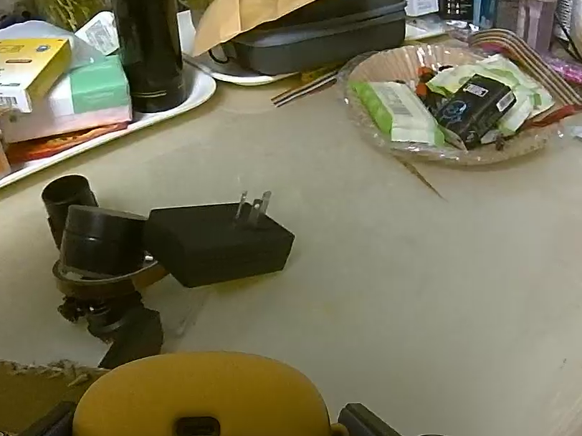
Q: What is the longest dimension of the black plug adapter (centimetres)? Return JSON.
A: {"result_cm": 9.2}
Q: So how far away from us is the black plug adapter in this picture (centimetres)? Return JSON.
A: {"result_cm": 32.7}
